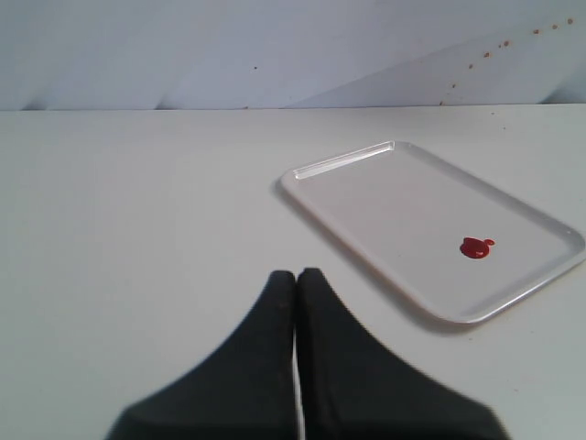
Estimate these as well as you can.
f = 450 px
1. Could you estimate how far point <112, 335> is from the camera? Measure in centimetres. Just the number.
32.9
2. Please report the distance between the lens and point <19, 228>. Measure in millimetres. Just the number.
433
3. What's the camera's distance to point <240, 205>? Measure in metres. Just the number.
0.467
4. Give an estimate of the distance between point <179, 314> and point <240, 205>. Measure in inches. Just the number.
5.9
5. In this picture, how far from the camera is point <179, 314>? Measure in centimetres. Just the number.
34.5
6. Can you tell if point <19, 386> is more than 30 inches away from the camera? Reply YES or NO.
NO
